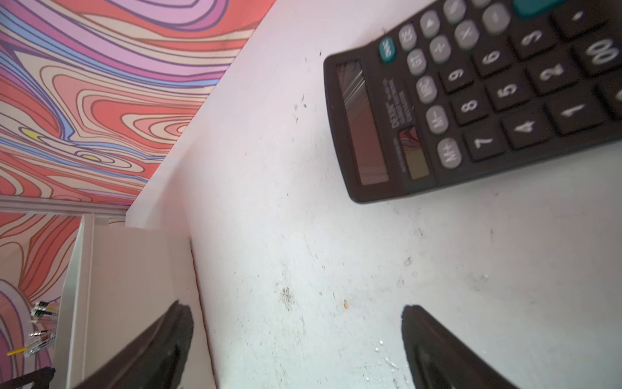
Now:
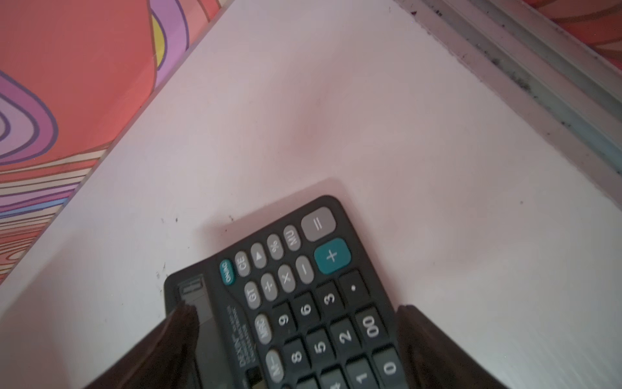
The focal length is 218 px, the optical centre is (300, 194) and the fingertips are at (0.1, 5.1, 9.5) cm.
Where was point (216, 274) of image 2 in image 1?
[374, 55]
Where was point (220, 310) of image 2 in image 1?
[374, 85]
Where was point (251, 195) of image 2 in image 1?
out of view
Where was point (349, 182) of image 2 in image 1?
out of view
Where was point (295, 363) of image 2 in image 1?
[466, 112]
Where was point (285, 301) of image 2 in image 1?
[462, 55]
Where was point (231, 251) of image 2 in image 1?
[395, 29]
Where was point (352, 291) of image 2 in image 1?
[573, 21]
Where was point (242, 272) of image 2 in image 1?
[407, 44]
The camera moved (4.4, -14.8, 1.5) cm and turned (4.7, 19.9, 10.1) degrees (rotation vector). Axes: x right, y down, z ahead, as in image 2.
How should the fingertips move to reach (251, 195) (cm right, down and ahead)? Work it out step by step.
Same point in image 1: out of view, so can't triangulate
Estimated depth ~ 19.6 cm
Right of the camera = (x - centre x) * depth / focal length = (251 - 300) * 19.6 / 218 = -4.4 cm
Down from the camera = (y - centre y) * depth / focal length = (195 - 194) * 19.6 / 218 = 0.1 cm
Offset = (right, down, depth) - fingertips = (-4.4, 0.1, 19.6) - (0.1, 5.1, 9.5) = (-4.5, -5.0, 10.1) cm
Between the fingers? no
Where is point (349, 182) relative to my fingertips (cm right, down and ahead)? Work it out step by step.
Same point in image 1: out of view, so can't triangulate
Estimated depth ~ 16.4 cm
Right of the camera = (x - centre x) * depth / focal length = (349 - 300) * 16.4 / 218 = 3.7 cm
Down from the camera = (y - centre y) * depth / focal length = (182 - 194) * 16.4 / 218 = -0.9 cm
Offset = (right, down, depth) - fingertips = (3.7, -0.9, 16.4) - (0.1, 5.1, 9.5) = (3.6, -6.0, 6.9) cm
Between the fingers? no
